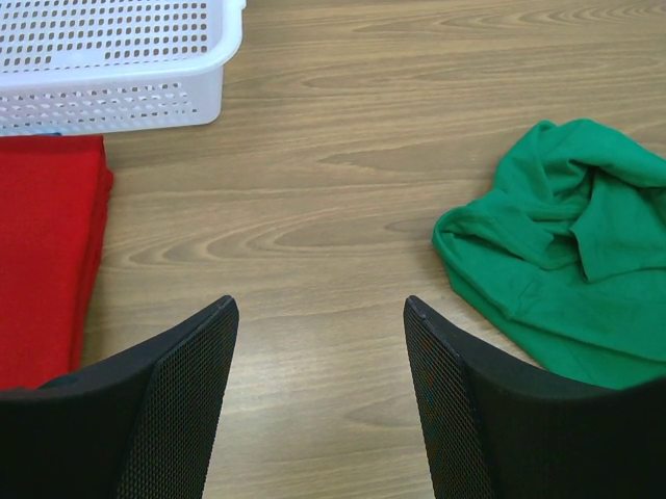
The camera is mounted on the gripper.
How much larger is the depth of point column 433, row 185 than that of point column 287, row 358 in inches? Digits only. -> 2.4
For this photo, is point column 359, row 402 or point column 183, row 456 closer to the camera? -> point column 183, row 456
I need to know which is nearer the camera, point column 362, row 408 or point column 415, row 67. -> point column 362, row 408
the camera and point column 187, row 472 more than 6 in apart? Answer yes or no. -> No
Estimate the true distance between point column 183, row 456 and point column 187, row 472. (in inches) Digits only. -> 0.2
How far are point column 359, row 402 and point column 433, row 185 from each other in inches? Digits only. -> 7.8
